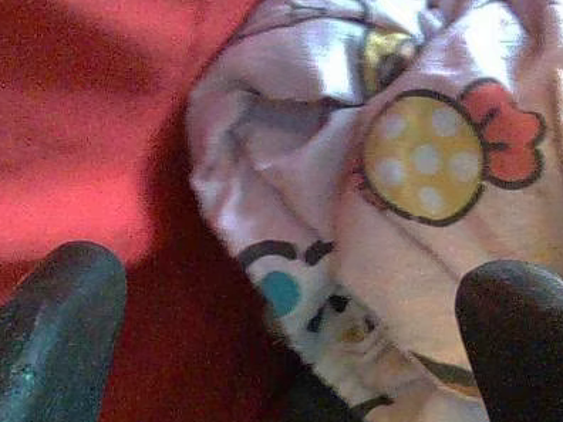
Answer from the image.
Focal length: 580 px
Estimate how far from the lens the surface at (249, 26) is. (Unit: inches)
13in.
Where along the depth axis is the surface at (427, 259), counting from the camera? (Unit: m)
0.28m.
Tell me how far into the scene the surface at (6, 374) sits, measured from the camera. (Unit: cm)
6cm.
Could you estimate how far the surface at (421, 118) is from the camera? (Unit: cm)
30cm.
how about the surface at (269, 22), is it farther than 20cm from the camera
Yes.
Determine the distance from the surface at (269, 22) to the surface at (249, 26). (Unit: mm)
11mm.
